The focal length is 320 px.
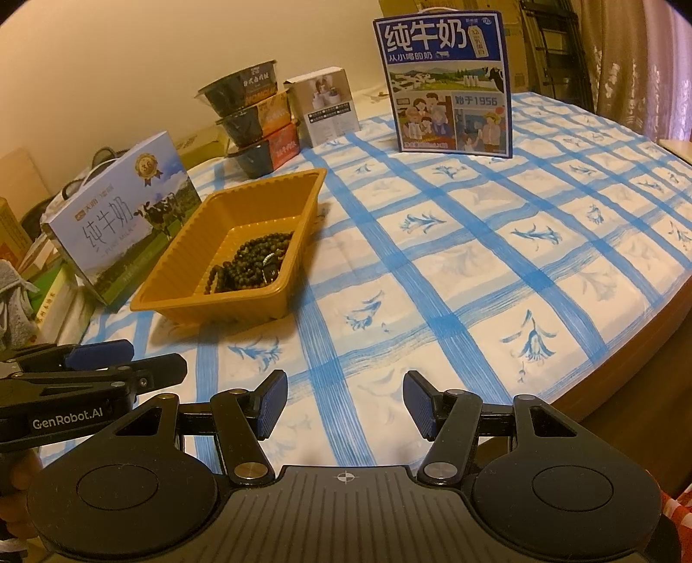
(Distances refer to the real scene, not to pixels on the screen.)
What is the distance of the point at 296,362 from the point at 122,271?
392 mm

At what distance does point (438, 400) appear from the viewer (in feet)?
0.315

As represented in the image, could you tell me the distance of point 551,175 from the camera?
43.7 centimetres

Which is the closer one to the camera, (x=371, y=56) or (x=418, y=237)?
(x=418, y=237)

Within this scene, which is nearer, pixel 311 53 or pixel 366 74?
pixel 311 53

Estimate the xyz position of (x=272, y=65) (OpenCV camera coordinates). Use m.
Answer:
(-0.170, -0.547, 0.600)

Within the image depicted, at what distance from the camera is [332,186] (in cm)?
55.5

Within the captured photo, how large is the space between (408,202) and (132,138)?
4.208 ft

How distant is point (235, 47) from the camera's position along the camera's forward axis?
37.79 inches

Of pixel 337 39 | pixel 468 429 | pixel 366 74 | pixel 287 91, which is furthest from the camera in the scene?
pixel 366 74

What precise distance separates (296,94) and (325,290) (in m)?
0.572

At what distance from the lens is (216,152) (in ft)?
2.997

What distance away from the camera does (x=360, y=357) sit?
28.5 cm

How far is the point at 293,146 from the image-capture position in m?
0.740

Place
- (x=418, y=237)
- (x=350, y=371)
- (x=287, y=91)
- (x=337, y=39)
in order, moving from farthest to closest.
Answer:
(x=337, y=39) → (x=287, y=91) → (x=418, y=237) → (x=350, y=371)

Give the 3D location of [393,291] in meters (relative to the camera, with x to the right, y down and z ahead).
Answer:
(0.050, -0.008, 0.335)

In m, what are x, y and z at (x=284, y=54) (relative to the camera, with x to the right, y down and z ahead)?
(-0.249, -1.011, 1.038)

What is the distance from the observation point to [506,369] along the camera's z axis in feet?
0.790

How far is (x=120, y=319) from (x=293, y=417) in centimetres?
37.9

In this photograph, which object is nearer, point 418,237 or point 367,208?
point 418,237

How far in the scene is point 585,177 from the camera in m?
0.414

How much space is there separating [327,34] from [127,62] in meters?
0.849

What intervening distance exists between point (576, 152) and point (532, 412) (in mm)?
676
